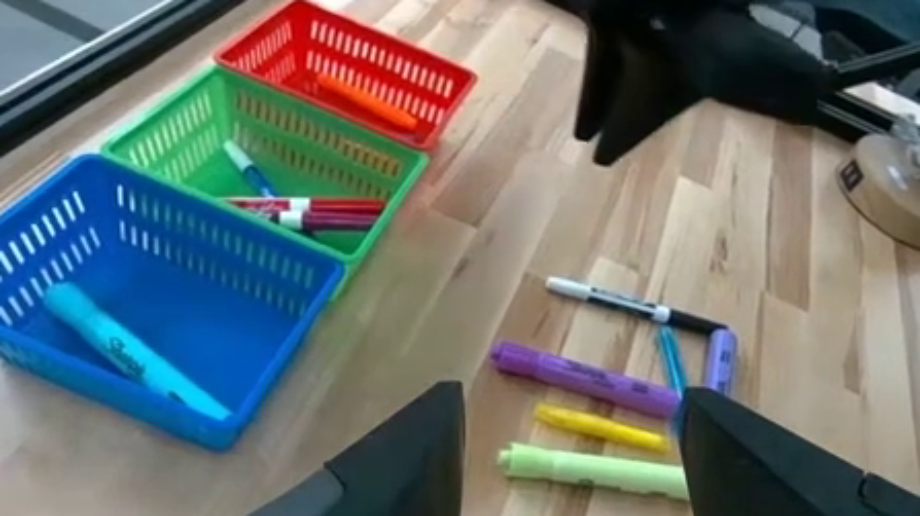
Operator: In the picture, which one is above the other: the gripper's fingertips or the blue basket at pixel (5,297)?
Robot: The blue basket at pixel (5,297).
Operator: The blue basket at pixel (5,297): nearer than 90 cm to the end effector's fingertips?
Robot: Yes.
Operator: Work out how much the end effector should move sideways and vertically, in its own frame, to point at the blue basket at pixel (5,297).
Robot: Left by 26.7 cm; down by 5.3 cm.
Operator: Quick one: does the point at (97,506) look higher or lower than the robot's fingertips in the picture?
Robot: Lower.
